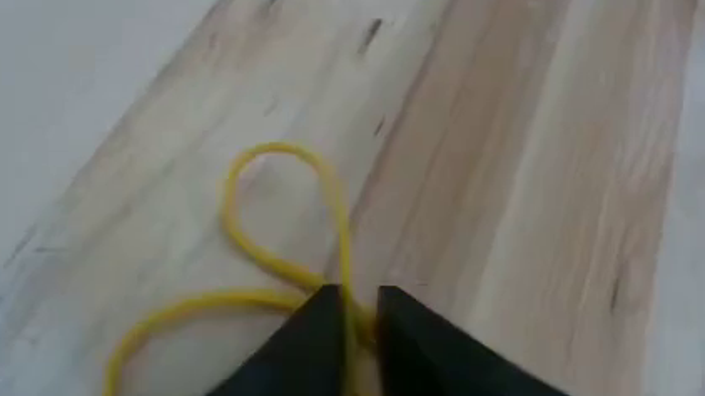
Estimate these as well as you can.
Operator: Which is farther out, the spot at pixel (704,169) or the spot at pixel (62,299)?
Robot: spot at pixel (704,169)
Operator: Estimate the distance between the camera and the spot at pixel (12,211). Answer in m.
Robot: 0.099
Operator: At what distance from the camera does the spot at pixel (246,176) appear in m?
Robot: 0.117
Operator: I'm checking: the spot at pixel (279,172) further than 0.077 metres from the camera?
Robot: Yes.
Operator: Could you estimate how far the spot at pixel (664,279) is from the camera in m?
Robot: 0.142
